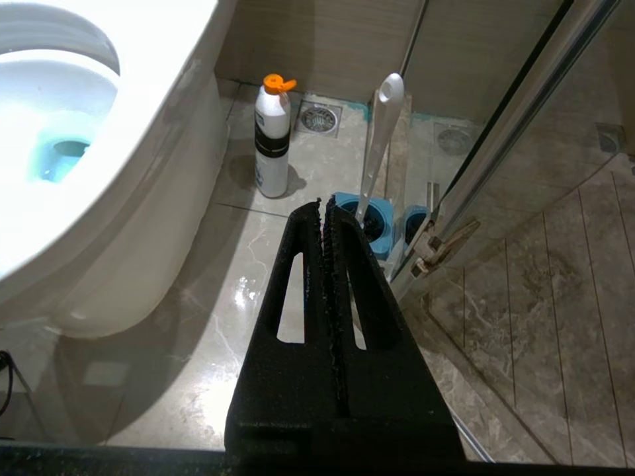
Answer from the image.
point 570,273–point 521,237 distance (metres) ... 0.101
depth at point 452,281 (metres) ... 0.765
further back: point 630,277 or point 467,349 ... point 630,277
point 368,38 observed depth (metres) ... 0.871
distance point 467,349 to point 368,38 (metres) ... 0.617
